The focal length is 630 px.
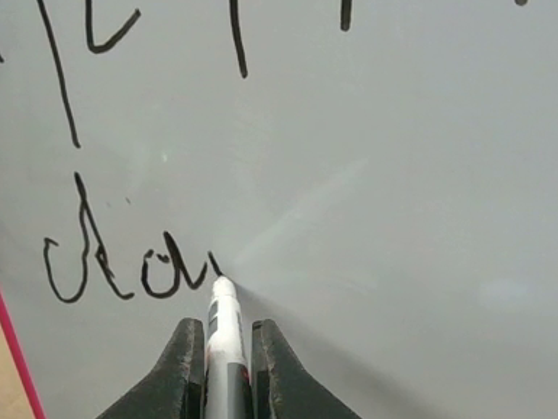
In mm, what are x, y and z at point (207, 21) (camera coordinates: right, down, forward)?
(-21, -54, 188)

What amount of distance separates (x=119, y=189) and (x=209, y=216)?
0.04m

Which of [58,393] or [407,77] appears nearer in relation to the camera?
[407,77]

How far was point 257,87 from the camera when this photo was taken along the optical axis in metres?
0.19

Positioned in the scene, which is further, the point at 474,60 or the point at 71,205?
the point at 71,205

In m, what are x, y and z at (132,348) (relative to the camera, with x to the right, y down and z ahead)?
(-0.061, 0.058, 0.254)

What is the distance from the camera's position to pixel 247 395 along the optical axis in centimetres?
12.1

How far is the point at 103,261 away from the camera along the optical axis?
0.24 meters

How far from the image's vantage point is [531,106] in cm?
16.7

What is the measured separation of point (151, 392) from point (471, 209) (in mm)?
111

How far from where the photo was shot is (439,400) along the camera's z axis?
0.696 feet

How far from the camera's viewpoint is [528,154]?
17.2 cm

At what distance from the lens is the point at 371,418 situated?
22.5 cm

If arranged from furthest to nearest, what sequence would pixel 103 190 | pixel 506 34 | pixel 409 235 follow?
1. pixel 103 190
2. pixel 409 235
3. pixel 506 34

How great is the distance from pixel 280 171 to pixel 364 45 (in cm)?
4.6

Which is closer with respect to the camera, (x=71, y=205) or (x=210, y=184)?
(x=210, y=184)

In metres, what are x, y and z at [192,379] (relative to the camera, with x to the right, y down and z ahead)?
(-0.018, 0.034, 0.124)

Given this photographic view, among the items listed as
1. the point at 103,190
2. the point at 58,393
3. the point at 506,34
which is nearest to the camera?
the point at 506,34

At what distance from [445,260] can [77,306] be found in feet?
0.49

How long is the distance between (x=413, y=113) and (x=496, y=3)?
33 millimetres

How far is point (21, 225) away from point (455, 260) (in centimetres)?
16.6

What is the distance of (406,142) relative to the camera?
18.2cm

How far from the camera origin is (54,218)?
0.24m
